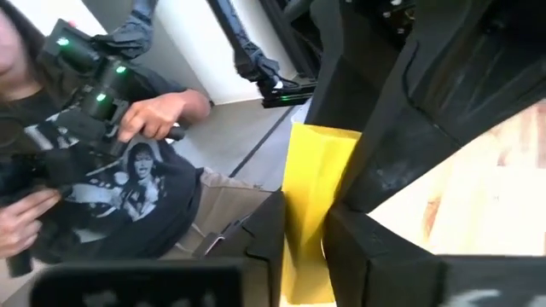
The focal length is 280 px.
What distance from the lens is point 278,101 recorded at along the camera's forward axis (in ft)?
2.47

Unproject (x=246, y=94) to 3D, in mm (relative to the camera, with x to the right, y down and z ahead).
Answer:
(-415, -765, 3538)

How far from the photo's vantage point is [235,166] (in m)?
2.42

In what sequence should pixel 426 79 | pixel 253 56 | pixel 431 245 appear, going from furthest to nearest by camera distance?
pixel 253 56 > pixel 431 245 > pixel 426 79

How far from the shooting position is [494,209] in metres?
0.30

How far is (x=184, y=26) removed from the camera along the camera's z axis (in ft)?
10.29

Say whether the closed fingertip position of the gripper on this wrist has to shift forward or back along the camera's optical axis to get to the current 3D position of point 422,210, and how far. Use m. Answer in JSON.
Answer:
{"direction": "forward", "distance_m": 0.226}

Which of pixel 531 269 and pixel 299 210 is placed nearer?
pixel 531 269

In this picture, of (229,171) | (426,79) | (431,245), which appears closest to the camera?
(426,79)

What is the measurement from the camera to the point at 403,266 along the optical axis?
4.7 centimetres

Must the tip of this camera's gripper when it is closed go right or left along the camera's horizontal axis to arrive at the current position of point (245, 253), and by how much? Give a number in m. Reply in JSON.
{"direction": "left", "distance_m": 0.018}

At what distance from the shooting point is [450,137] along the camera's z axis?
0.250 ft

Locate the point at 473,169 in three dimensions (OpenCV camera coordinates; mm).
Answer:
(247, 19, 348)

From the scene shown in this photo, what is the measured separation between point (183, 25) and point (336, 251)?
11.703 ft

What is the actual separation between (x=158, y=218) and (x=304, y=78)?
100.84 inches

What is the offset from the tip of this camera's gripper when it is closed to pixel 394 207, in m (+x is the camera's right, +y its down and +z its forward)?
(0.139, 0.051, 0.247)

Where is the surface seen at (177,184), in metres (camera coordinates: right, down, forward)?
(-0.224, 0.068, 0.615)

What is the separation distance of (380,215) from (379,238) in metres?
0.31

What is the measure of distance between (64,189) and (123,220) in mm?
110

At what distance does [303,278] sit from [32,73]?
2.022 feet

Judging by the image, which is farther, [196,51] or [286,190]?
[196,51]

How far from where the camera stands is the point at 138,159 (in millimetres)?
545

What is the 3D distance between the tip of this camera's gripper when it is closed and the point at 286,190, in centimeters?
1.3

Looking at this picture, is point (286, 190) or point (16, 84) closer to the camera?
point (286, 190)

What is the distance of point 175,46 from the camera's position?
3.40 metres

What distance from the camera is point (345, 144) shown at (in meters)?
0.08

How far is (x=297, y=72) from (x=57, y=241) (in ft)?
8.78
